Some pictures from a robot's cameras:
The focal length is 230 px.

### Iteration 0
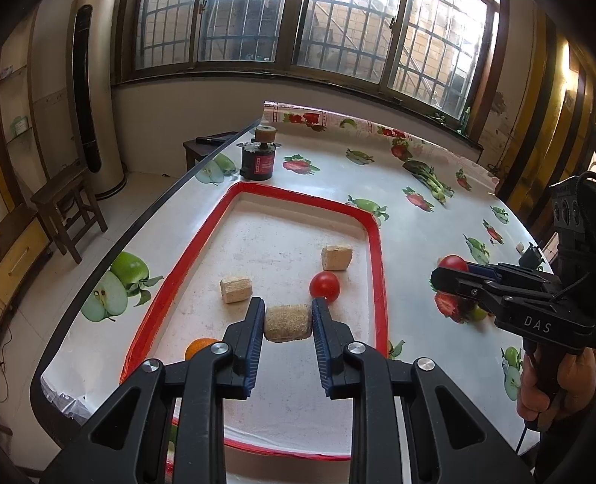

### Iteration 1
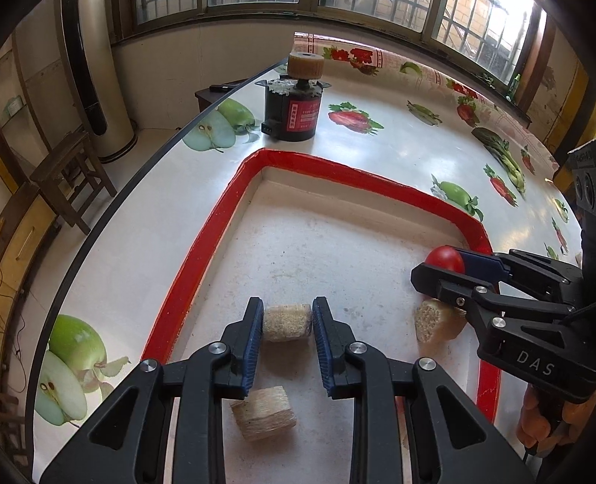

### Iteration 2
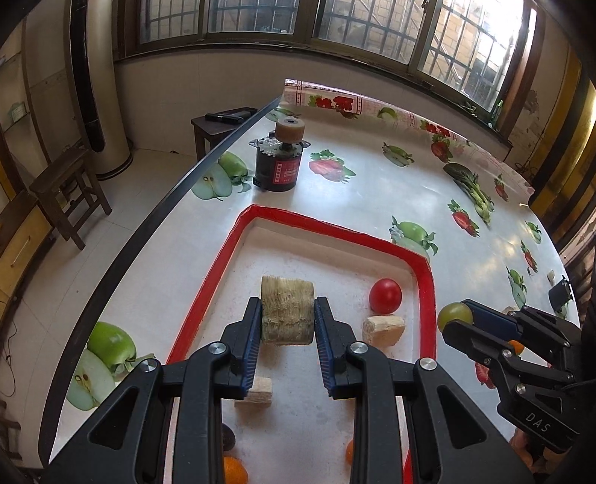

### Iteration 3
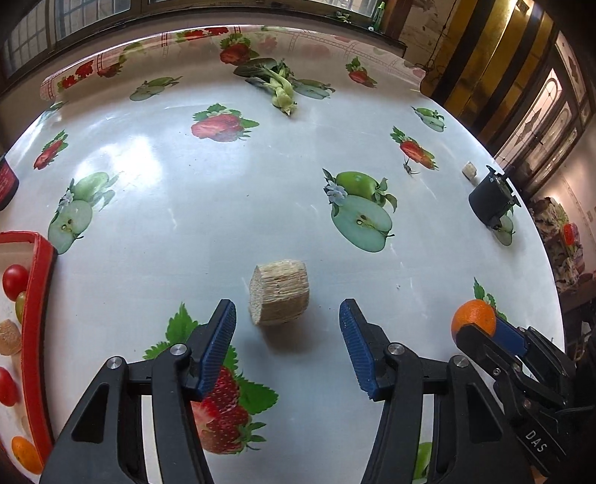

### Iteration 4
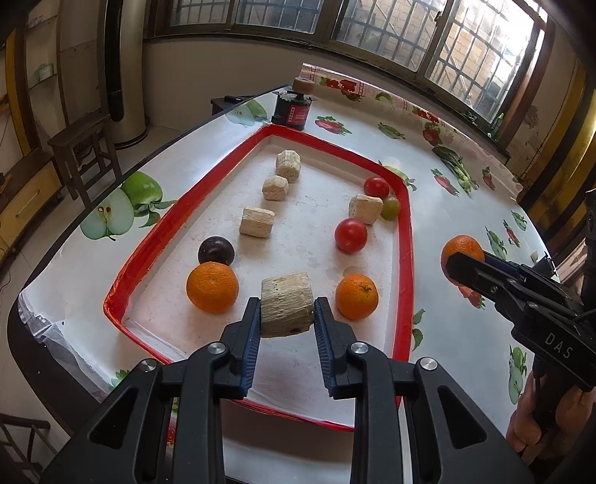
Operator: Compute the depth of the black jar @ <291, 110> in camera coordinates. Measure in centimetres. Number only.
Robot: 33.2
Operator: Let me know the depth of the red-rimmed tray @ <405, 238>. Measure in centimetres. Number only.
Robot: 22.9
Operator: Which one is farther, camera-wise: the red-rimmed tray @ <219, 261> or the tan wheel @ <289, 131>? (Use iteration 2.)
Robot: tan wheel
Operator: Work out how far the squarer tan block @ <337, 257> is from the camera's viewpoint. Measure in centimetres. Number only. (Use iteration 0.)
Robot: 25.6
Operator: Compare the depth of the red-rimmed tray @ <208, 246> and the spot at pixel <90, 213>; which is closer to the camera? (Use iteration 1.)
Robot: red-rimmed tray @ <208, 246>
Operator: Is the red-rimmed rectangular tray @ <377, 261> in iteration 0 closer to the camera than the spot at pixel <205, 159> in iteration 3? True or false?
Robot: False
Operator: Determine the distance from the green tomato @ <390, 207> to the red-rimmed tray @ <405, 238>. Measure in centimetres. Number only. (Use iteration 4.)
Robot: 4.8
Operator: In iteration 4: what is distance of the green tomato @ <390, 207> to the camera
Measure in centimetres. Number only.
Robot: 26.1
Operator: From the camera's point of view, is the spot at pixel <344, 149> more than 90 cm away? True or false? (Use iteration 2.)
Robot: False
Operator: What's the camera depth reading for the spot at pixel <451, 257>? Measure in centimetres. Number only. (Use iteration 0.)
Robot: 16.5
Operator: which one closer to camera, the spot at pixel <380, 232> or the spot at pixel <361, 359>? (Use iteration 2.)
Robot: spot at pixel <361, 359>
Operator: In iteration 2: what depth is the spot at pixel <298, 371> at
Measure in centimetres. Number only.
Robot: 16.7
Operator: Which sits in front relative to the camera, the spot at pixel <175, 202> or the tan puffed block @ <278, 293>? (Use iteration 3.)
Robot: tan puffed block @ <278, 293>
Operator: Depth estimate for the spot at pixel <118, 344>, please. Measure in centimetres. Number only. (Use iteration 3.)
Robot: 10.3
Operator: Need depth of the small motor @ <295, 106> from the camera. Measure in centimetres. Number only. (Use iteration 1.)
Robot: 19.3
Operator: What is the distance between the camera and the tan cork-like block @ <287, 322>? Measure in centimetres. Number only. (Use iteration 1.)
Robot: 10.7
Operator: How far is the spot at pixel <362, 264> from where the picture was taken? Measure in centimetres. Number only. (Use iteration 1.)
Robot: 15.4
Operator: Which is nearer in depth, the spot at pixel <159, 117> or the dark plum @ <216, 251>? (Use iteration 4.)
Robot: dark plum @ <216, 251>
